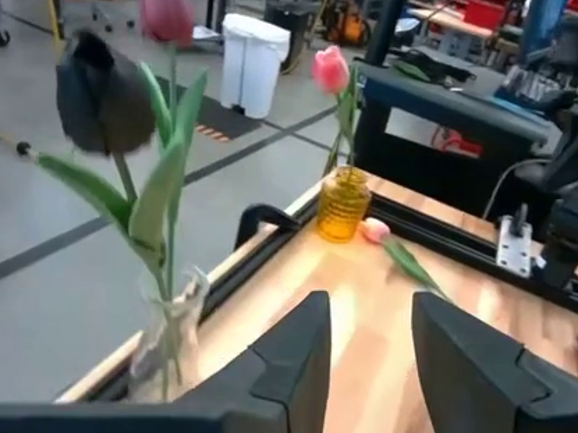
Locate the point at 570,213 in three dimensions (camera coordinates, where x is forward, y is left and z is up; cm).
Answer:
(57.4, -38.1, 0.4)

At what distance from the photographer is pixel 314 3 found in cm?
519.7

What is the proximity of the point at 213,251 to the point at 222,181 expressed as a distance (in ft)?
2.047

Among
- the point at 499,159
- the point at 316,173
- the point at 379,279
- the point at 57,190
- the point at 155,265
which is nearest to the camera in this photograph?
the point at 155,265

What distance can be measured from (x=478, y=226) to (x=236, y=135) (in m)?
2.434

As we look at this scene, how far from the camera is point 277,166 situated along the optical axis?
2.792m

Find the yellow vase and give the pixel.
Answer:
(346,205)

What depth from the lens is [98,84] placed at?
0.533 feet

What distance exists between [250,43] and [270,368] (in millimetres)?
3291

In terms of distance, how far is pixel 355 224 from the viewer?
0.656 m

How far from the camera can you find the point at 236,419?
0.036 metres

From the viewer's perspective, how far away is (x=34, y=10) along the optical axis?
14.408ft

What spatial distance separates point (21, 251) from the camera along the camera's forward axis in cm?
176.2

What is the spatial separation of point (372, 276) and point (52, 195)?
1.896 m

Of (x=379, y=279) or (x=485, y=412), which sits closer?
(x=485, y=412)

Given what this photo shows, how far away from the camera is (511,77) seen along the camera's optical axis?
1.086 metres

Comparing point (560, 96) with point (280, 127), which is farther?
point (280, 127)

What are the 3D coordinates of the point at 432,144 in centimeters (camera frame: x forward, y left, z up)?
(149.0, -48.5, 24.4)
